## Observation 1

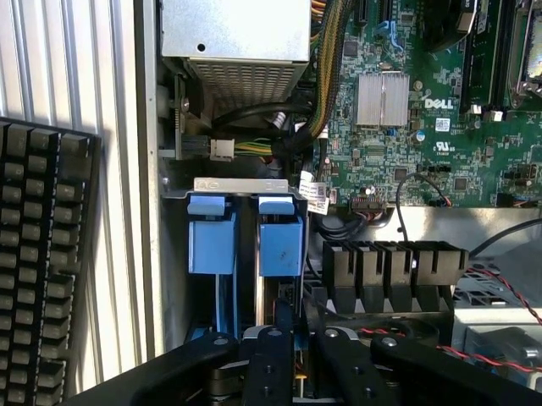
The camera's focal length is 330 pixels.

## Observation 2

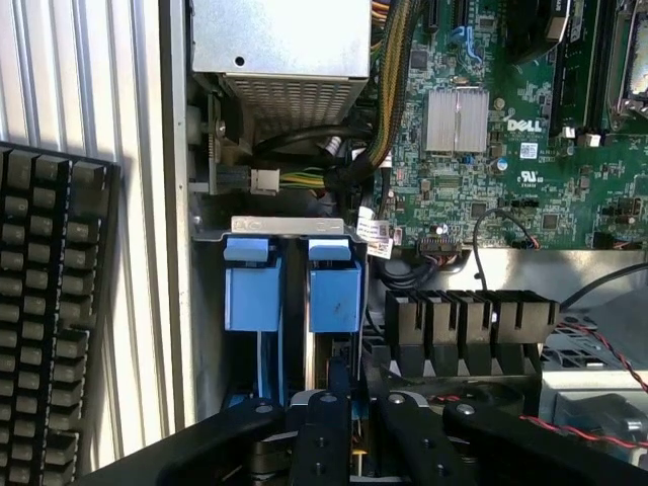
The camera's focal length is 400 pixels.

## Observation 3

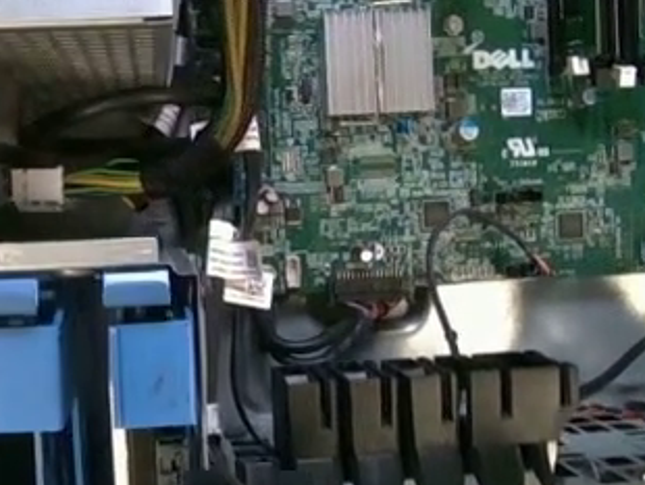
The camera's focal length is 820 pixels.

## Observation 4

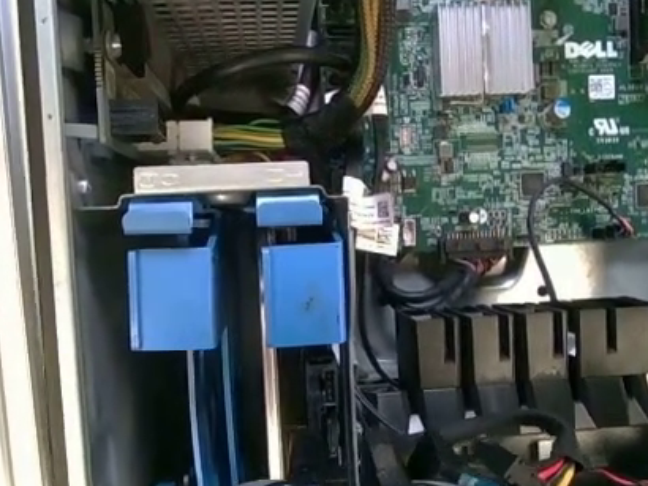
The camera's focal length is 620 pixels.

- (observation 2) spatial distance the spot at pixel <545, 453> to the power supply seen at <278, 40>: 14.2 cm
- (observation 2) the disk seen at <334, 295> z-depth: 16.3 cm
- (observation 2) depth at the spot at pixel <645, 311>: 24.7 cm
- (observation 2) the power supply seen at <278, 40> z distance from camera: 13.8 cm
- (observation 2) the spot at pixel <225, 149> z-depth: 18.5 cm
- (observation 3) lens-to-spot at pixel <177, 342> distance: 20.1 cm
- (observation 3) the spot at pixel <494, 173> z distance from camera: 36.2 cm
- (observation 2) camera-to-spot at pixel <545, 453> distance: 8.1 cm
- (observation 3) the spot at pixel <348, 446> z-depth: 27.8 cm
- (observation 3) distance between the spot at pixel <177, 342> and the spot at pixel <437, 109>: 19.2 cm
